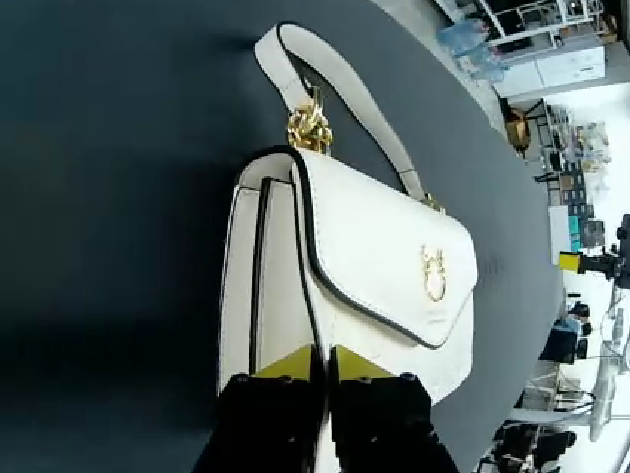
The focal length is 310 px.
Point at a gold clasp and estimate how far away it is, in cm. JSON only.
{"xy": [309, 128], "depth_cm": 16.0}
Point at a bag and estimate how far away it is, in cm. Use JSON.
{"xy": [355, 263], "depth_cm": 12.8}
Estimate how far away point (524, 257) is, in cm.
66.3
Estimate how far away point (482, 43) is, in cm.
244.5
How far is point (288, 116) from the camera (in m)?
0.172
